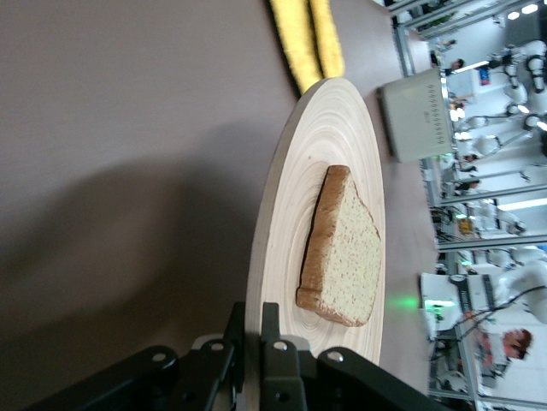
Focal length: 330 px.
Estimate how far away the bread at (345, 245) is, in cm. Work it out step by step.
Physical span ~ 9.7 cm
Edges: (330, 319), (357, 194)
Span in pixels = sqrt((357 - 330)**2 + (319 - 194)**2) = 128 px
Distance = focal length * physical span / span in pixels = 330 * 9.7 / 128 = 25.0 cm
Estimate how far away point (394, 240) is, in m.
0.892
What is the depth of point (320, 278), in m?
0.215
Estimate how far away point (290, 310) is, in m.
0.208
